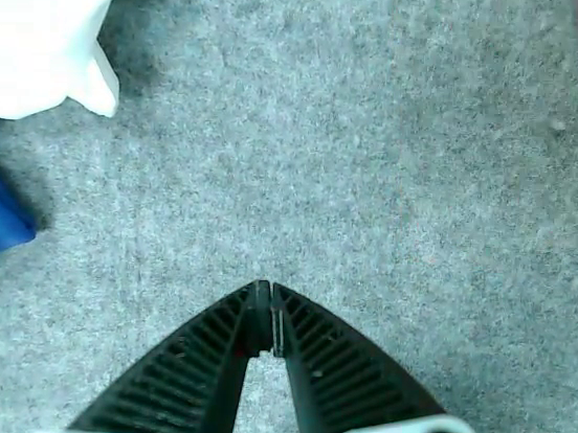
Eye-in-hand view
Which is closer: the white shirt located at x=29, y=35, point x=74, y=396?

That would be the white shirt located at x=29, y=35.

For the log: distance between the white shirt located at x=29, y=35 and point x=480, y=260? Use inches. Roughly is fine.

roughly 8 in

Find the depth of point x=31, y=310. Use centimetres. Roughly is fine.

I'd estimate 23 cm.

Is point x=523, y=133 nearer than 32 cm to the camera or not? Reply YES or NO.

YES

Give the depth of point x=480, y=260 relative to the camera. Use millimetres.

It's 221 mm away.

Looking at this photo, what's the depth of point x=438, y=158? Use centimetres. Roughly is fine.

I'd estimate 21 cm.

